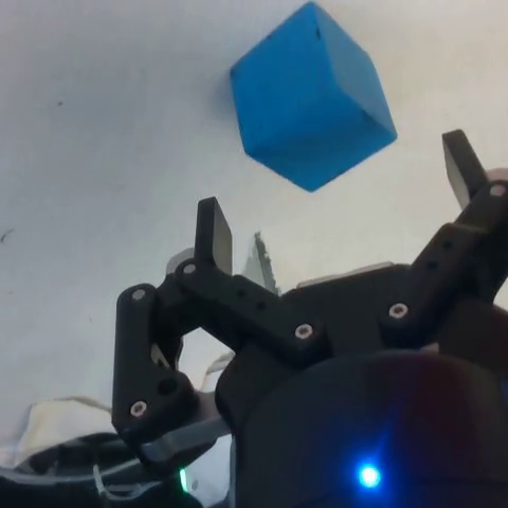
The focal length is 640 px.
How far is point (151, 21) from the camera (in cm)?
27.1
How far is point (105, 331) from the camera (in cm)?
51.7
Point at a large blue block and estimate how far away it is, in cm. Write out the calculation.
Pixel: (313, 113)
Endpoints: (258, 44), (357, 163)
Size in pixels = √((357 − 258)² + (163 − 44)²) = 155 px
Actual size ≈ 6.8 cm
Depth = focal length × actual size / size in pixels = 640 × 6.8 / 155 = 28.1 cm
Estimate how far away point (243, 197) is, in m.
0.386
